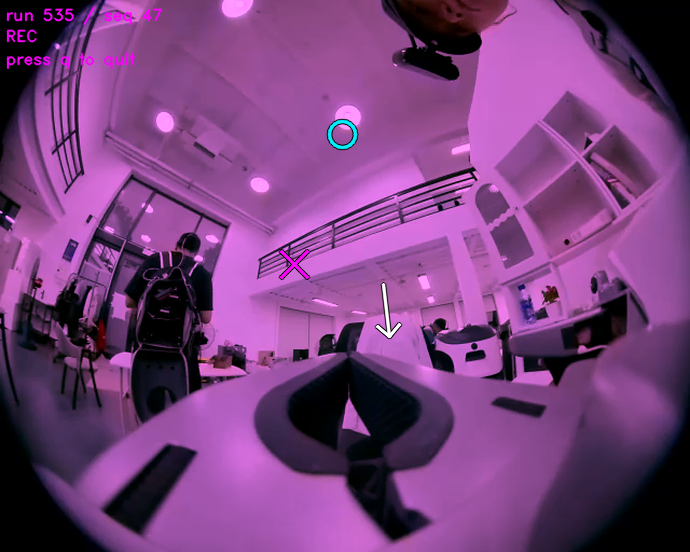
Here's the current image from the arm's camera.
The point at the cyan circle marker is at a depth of 345 cm.
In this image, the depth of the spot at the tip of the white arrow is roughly 53 cm.
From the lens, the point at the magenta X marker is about 374 cm away.
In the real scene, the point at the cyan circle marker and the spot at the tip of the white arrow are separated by 484 cm, point to point.
